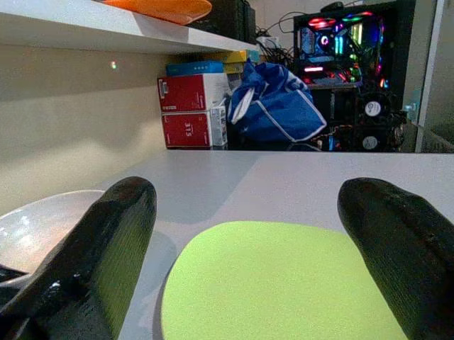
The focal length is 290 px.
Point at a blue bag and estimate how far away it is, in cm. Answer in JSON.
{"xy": [272, 109], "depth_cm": 77.9}
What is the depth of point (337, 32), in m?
1.105
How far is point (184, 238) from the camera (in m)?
0.356
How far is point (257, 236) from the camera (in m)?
0.327
